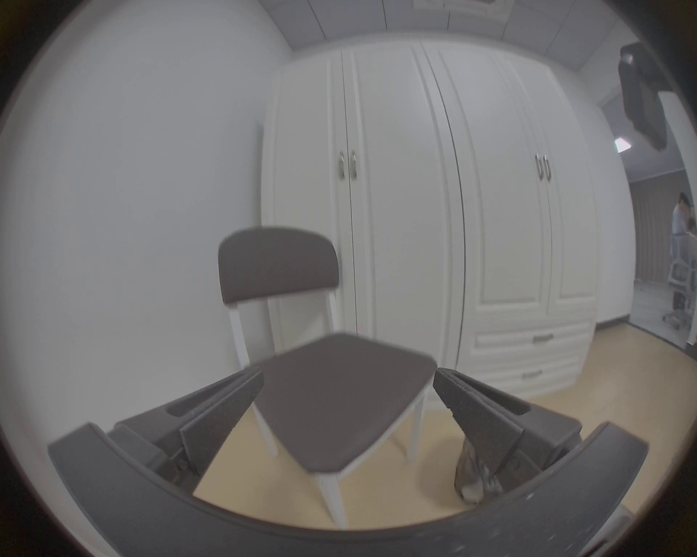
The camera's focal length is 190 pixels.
Q: How far away from the viewer does point (457, 390) sit?
A: About 6.9 cm.
Q: Measure point (457, 390) to point (224, 197), straight line.
A: About 101.4 cm.
Q: camera distance: point (322, 275) less than point (328, 419)? Reply YES or NO.
A: NO.
Q: What's the camera depth reading for point (386, 252)?
A: About 65.7 cm.
Q: For point (224, 197) and point (353, 170), how much farther from the camera is the first?
A: About 10.2 cm.
Q: Could you work out the distance between point (328, 419) and point (322, 275)?
A: About 44.0 cm.
